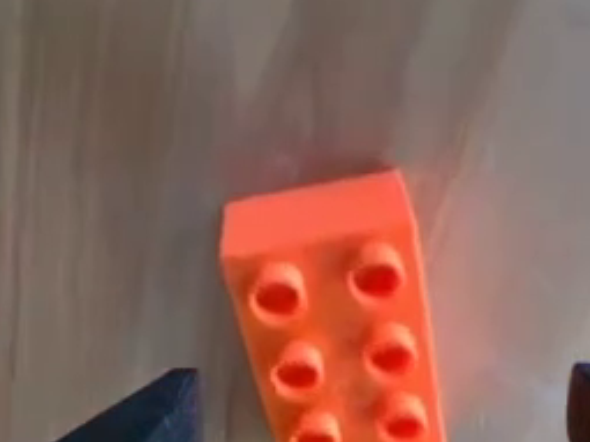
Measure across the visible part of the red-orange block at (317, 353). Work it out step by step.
True size ≈ 2.9 cm
Opposite edges: (251, 367), (430, 332)
Size in pixels = √((430 - 251)² + (367 - 332)²) = 182 px
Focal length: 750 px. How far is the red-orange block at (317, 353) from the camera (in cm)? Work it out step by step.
Distance from the camera = focal length · true size / size in pixels = 750 · 2.9 / 182 = 12.0 cm
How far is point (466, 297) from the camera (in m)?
0.154
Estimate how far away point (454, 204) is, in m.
0.142
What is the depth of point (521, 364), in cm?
16.4
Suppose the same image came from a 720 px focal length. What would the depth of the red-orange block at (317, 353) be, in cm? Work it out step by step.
Distance from the camera = focal length · true size / size in pixels = 720 · 2.9 / 182 = 11.5 cm
